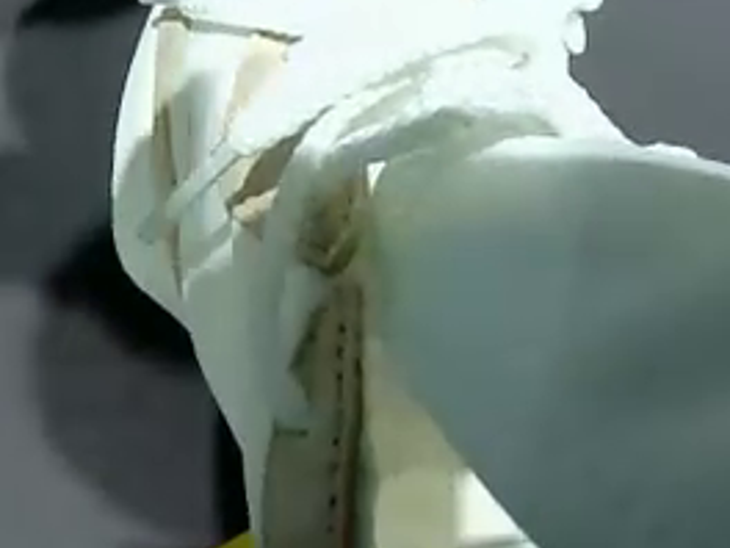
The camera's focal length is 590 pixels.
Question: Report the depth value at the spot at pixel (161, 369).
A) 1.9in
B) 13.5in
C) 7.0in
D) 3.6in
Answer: C

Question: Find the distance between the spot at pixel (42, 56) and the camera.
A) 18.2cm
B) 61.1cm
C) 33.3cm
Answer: A

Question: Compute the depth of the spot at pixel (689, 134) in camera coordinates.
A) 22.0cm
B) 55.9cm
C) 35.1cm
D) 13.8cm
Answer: A

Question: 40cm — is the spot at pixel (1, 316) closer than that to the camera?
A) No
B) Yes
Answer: B

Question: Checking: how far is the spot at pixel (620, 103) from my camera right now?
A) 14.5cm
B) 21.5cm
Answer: B

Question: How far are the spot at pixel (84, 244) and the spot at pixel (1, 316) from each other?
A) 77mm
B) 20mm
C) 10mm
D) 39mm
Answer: D

